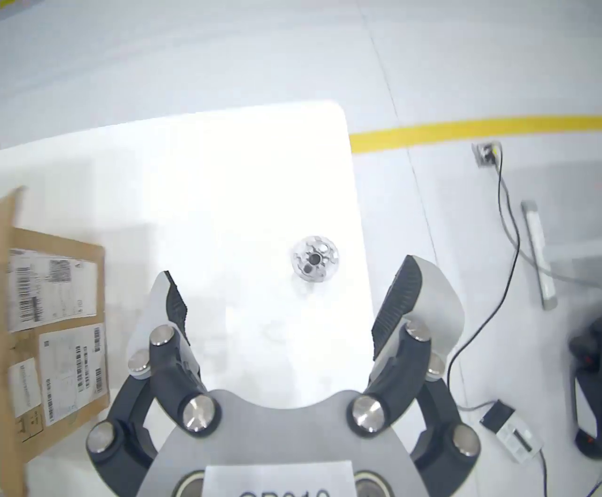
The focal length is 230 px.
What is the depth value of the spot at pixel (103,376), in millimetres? approximately 300 mm
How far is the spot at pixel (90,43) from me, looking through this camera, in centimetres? approximately 112.4 cm
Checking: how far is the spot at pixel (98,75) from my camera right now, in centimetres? approximately 108.3 cm
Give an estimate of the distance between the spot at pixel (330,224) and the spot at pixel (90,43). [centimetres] approximately 180.3 cm
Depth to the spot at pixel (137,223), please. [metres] approximately 0.336 m
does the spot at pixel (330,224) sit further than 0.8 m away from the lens no
